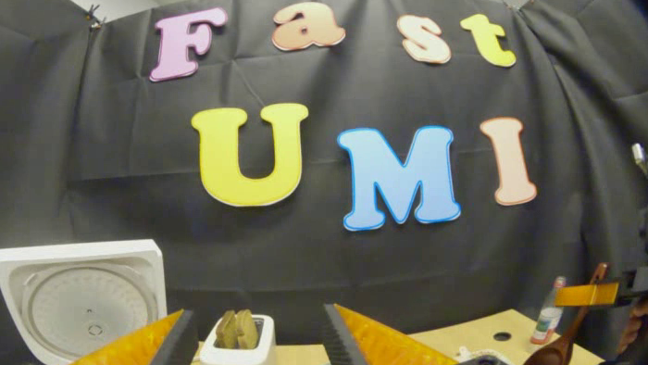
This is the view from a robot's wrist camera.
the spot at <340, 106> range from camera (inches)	33.9
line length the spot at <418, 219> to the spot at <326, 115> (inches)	17.1
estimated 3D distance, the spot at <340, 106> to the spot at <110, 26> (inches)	42.2
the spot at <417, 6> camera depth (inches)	34.9
